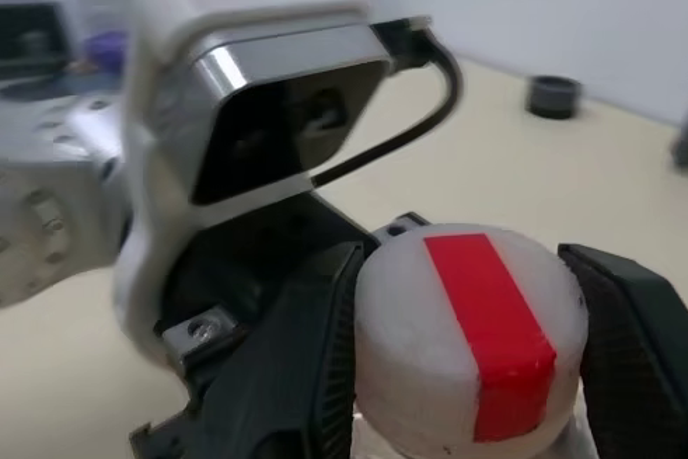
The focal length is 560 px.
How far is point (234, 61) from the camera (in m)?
0.099
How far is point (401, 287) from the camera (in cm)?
8.7
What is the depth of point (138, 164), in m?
0.123
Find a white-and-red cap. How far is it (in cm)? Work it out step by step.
Location: (468, 341)
Endpoints: (356, 348), (582, 348)
Size in pixels = 582 - 356 = 226 px
True size ~ 3.3 cm
Depth = focal length * true size / size in pixels = 560 * 3.3 / 226 = 8.2 cm
